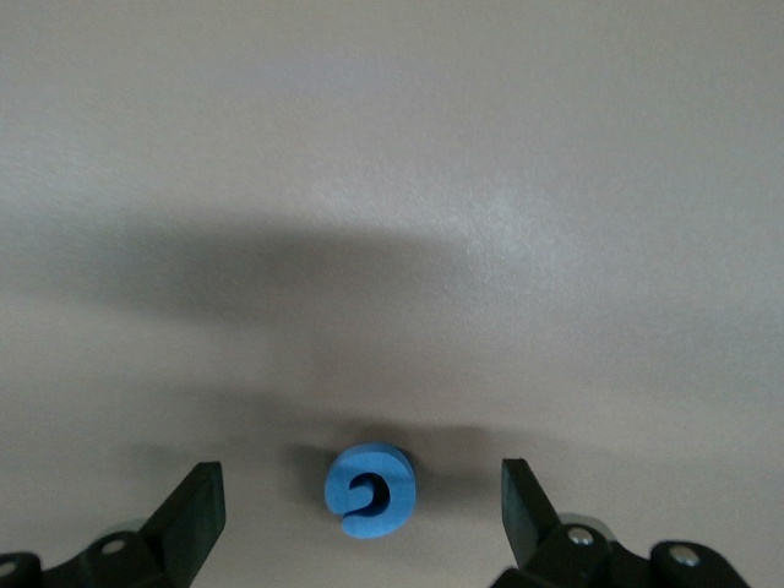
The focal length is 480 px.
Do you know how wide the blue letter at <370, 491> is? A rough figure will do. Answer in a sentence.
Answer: The width of the blue letter at <370, 491> is 0.03m.
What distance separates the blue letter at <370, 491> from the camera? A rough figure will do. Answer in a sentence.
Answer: Seen from the camera, the blue letter at <370, 491> lies at a depth of 0.17m.
